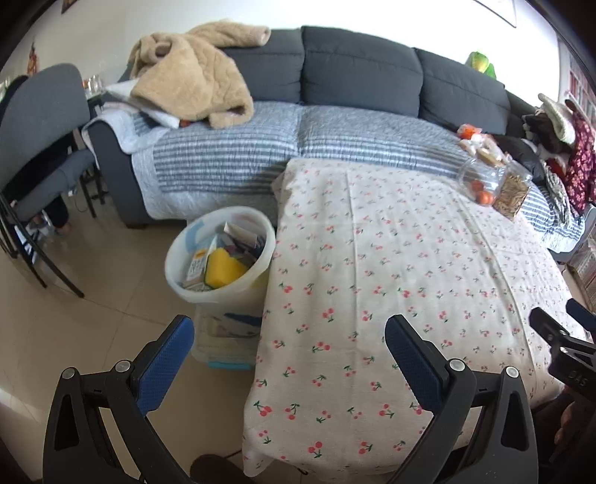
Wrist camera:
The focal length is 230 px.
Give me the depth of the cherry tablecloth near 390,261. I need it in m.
The cherry tablecloth near 390,261 sits about 0.307 m away.

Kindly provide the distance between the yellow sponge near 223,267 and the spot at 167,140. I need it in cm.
I get 51.1 cm.

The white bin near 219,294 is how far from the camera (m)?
Maybe 0.280 m.

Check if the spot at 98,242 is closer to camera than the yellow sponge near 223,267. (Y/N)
N

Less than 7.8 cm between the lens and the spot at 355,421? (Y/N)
N

